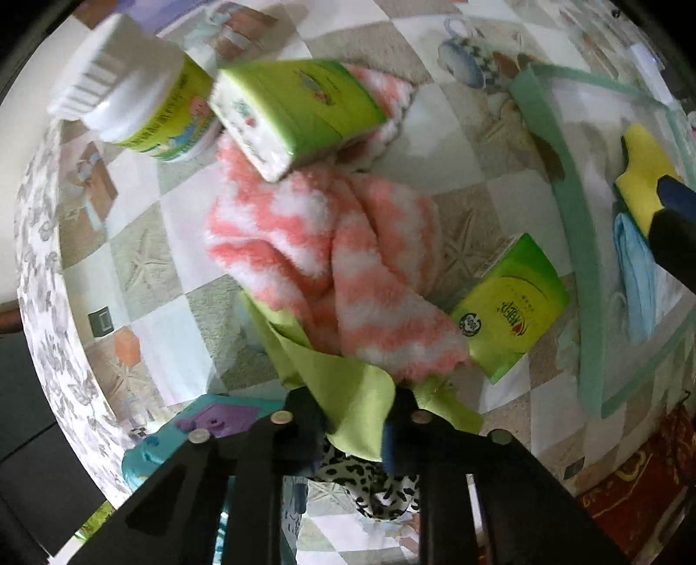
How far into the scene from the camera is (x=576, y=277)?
0.11 m

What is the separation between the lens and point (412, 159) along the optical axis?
110 mm

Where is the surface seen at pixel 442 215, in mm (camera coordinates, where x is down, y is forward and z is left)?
(-39, 114, -44)

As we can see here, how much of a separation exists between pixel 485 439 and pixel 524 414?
0.10 meters

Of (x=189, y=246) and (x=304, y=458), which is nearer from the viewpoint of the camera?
(x=304, y=458)

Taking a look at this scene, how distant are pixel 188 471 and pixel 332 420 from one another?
5.2 cm

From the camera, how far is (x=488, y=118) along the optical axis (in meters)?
0.10

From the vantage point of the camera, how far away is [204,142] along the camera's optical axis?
0.11m

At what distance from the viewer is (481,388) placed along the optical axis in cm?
12.7

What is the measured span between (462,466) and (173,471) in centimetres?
7.9

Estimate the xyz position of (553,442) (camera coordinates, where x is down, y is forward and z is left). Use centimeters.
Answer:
(10.4, 12.9, -15.0)

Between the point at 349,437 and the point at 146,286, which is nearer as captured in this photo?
the point at 349,437

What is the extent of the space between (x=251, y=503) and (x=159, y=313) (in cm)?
13.3

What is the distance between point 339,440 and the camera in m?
0.09

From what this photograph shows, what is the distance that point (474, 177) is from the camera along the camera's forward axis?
109mm

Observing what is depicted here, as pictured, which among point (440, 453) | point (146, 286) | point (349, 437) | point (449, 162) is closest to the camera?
point (440, 453)

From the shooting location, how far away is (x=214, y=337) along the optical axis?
132 mm
